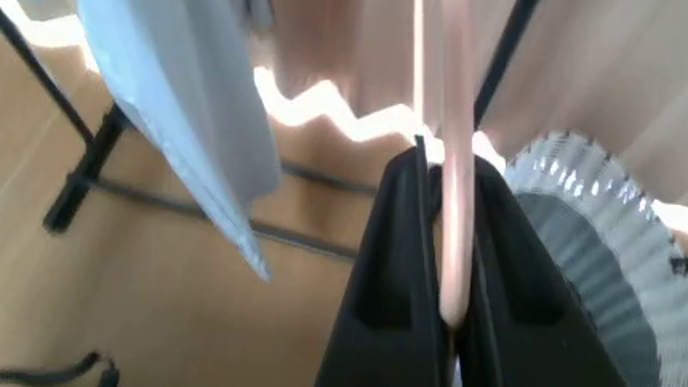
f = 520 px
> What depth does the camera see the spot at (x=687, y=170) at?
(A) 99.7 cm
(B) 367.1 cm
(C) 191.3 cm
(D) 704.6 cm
A
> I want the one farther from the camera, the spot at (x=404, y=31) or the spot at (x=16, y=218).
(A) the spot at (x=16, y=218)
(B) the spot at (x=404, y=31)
A
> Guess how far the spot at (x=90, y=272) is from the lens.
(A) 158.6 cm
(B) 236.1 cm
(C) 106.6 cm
C
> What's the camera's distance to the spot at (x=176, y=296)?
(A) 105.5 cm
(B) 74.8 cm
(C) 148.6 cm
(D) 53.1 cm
A
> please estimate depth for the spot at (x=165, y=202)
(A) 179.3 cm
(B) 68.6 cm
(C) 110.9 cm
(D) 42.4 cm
C
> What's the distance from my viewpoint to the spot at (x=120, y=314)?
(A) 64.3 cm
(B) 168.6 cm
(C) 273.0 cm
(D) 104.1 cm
D
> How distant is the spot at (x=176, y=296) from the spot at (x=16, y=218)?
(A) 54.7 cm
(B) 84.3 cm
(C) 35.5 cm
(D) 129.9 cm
C
